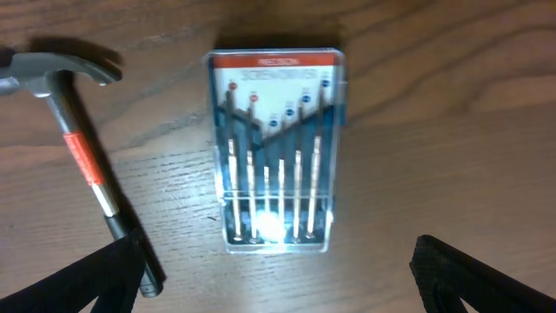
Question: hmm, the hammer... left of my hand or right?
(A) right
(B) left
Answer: B

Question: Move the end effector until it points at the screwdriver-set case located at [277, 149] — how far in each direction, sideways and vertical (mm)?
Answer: 1 mm to the right, 4 mm up

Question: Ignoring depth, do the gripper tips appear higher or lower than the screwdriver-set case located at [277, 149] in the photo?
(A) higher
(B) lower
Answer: B

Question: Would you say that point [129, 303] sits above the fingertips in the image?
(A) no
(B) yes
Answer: A

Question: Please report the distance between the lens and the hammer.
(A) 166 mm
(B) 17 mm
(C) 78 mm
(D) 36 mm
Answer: A

